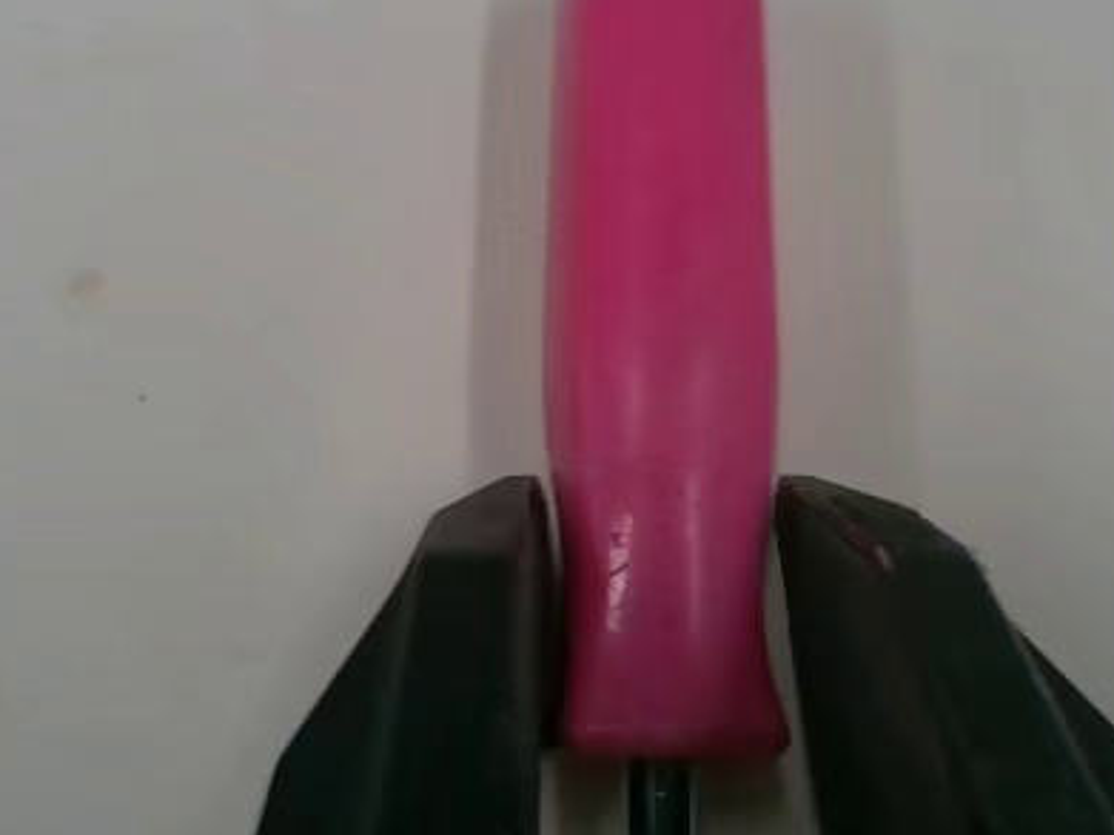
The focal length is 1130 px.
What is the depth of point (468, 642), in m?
0.071
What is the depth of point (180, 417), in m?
0.105
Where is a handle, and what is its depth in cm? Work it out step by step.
Position in the image: (662, 349)
Edge pixels: (547, 311), (772, 305)
Span in the image = sqrt((772 - 547)^2 + (311 - 305)^2) = 225 px
Physical span: about 2.0 cm
Distance = focal length * physical span / span in the image = 1130 * 2.0 / 225 = 10.0 cm
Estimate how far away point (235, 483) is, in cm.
10.2
